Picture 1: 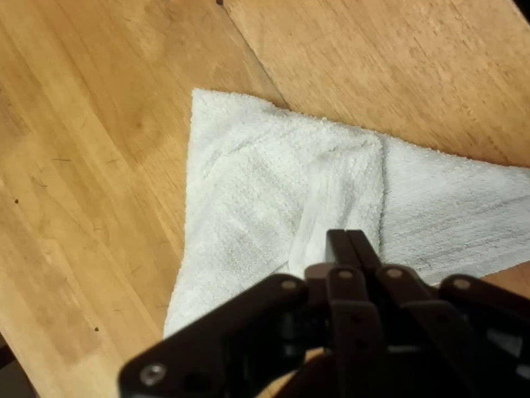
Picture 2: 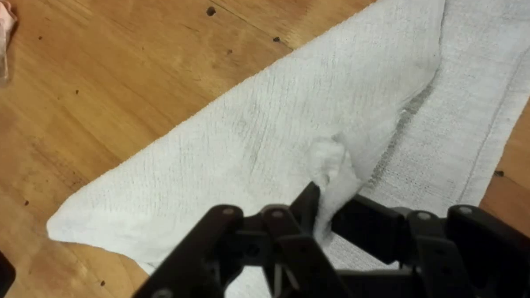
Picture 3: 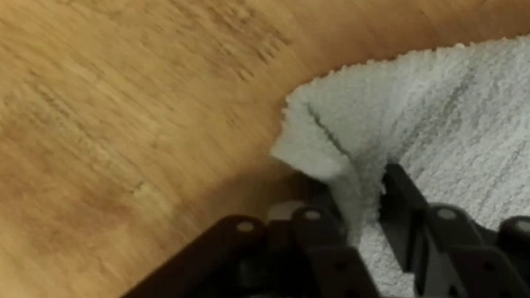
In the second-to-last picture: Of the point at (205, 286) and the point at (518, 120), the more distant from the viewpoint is the point at (518, 120).
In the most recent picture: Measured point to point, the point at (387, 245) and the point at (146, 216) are 8.7 cm apart.
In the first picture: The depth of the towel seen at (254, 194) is 30.7 cm.
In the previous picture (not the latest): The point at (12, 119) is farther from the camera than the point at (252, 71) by 10.2 cm.
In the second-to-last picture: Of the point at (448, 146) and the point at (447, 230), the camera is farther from the point at (448, 146).
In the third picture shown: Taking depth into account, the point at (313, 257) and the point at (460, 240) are 4.0 cm apart.
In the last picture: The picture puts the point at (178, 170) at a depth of 16.8 cm.
